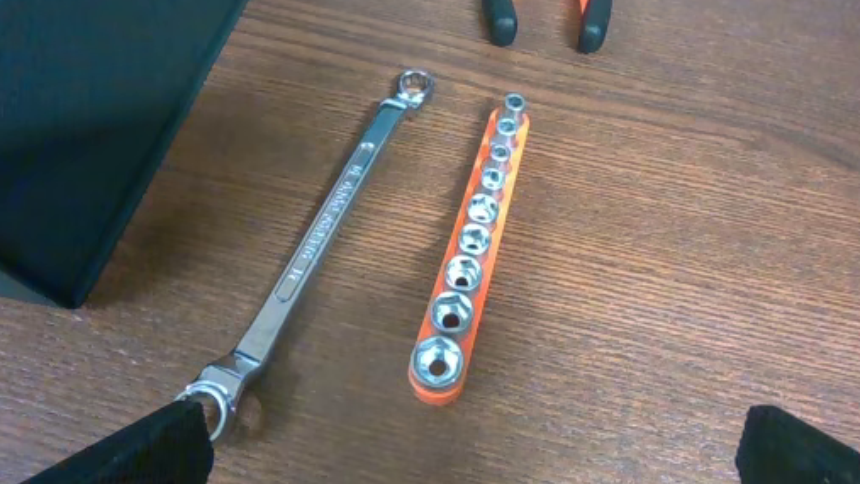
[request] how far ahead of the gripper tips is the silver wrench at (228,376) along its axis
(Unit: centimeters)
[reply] around 6.2 cm
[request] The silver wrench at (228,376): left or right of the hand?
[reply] left
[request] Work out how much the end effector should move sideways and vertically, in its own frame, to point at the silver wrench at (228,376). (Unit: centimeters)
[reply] left by 7.5 cm, down by 3.9 cm
